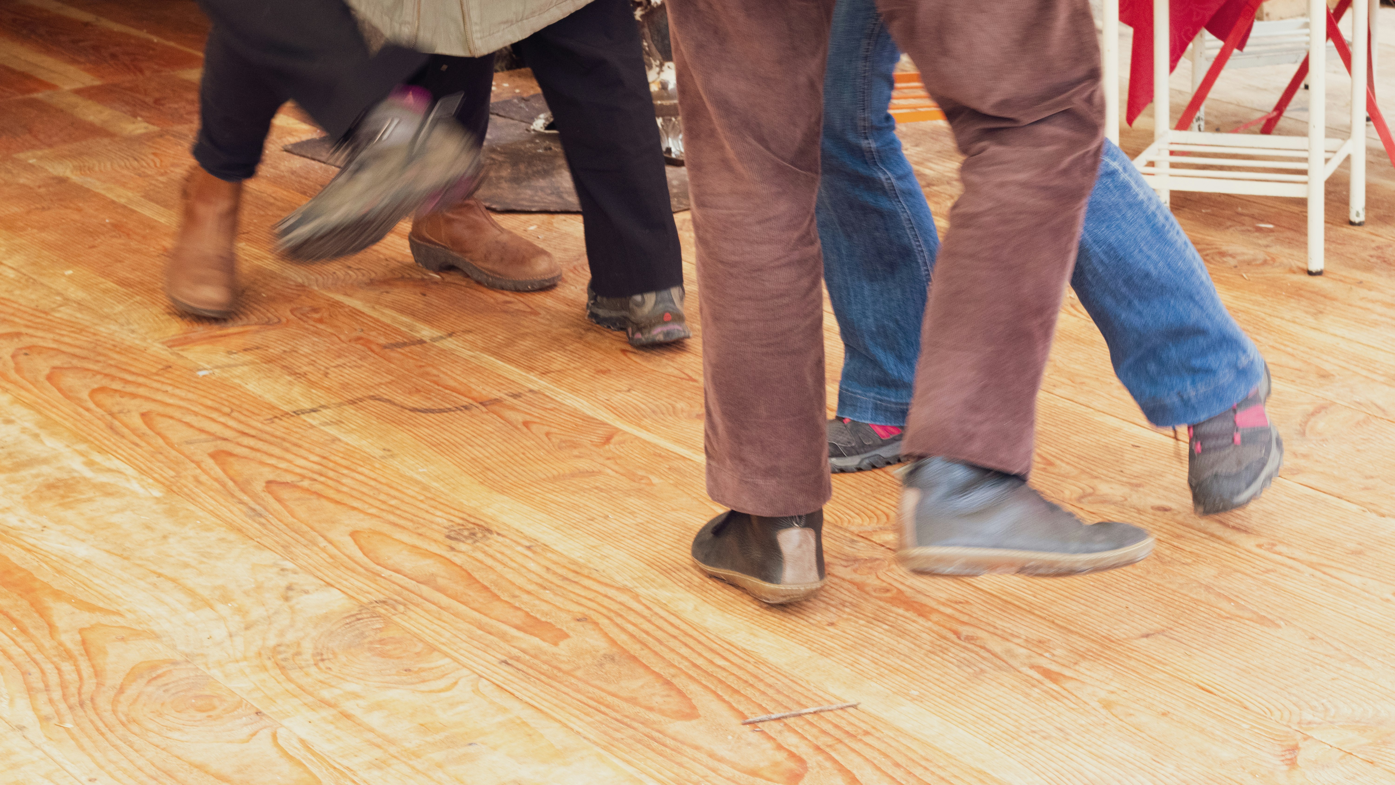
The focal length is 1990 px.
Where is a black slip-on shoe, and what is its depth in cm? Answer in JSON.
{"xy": [1002, 526], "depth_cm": 185.7}
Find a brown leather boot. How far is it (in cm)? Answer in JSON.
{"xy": [205, 247], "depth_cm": 298.4}
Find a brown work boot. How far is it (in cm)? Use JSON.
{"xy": [481, 249], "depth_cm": 317.3}
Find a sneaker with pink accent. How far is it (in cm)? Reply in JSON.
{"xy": [1233, 454], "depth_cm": 229.3}
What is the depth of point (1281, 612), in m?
2.156
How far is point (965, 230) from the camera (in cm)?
183.9
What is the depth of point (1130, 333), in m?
2.272
